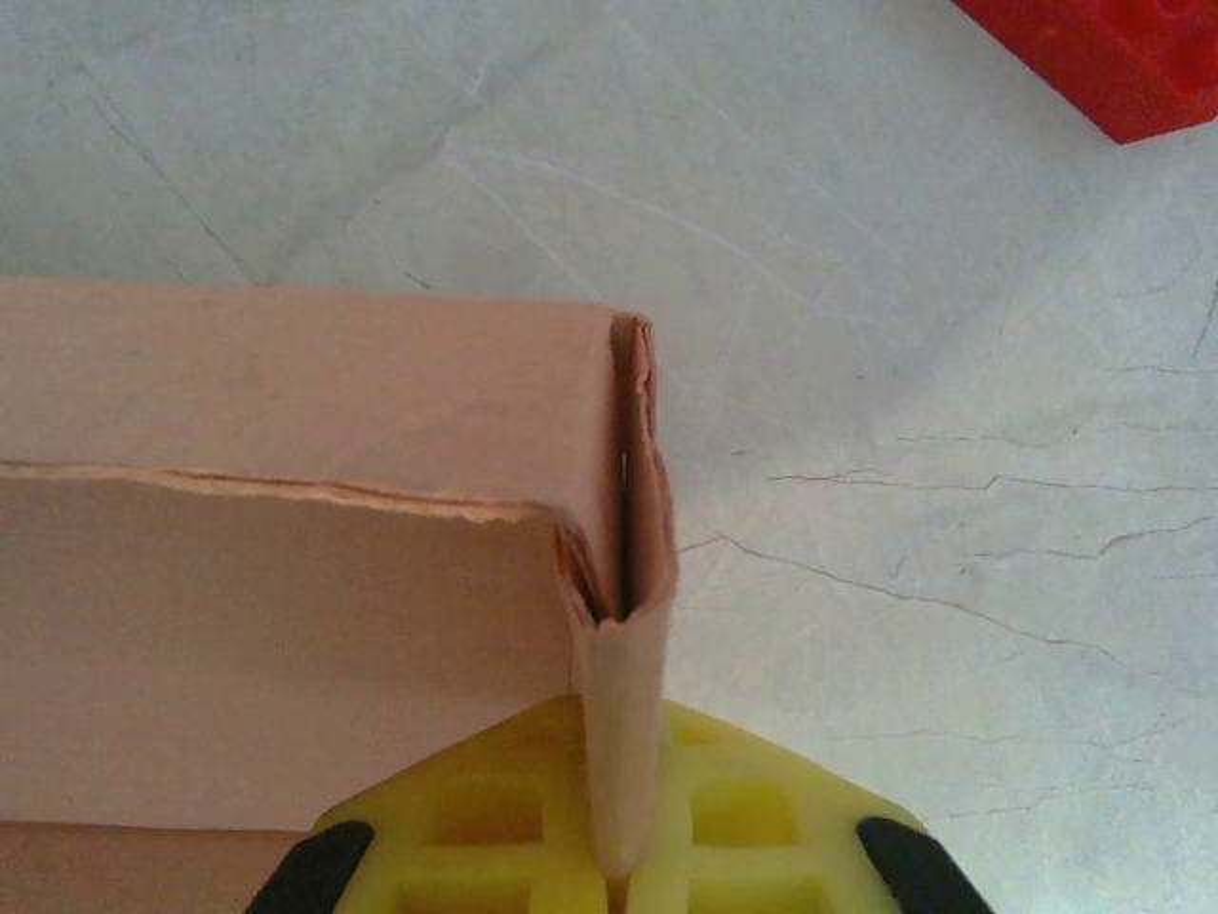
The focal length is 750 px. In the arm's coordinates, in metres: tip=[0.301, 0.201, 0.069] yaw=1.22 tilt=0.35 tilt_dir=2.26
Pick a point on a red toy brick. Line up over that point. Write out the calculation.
Red toy brick: pixel (1135, 61)
Where the gripper would land: (557, 594)
Error right in the picture ≈ 0.100 m
Error up in the picture ≈ 0.096 m
Picture right, in the arm's axes = (cos(yaw), sin(yaw)) = (cos(1.22), sin(1.22)) = (0.344, 0.939)
Picture up, in the arm's axes = (-sin(yaw), cos(yaw)) = (-0.939, 0.344)
Move = error right × picture right + error up × picture up = 0.100 × (0.344, 0.939) + 0.096 × (-0.939, 0.344) = (-0.056, 0.127) m
Goal = tip + move = (0.301, 0.201) + (-0.056, 0.127) = (0.245, 0.328) m
Length of the move = √((-0.056)² + 0.127²) = 0.139 m
Lined up to begin with (within 0.02 m)? 0.139 ≥ 0.02, so no
